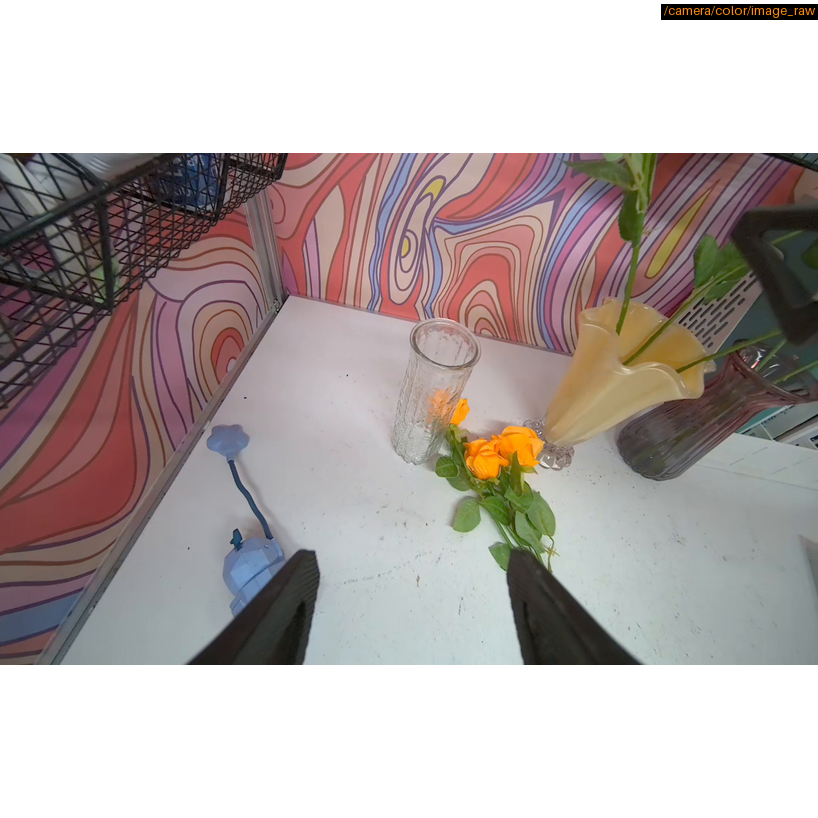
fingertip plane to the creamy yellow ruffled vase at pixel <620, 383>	8.6in
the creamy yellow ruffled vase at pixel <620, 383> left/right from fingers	8.9in right
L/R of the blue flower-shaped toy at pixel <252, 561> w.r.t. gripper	Left
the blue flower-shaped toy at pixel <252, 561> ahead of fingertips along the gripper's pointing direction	4.9in
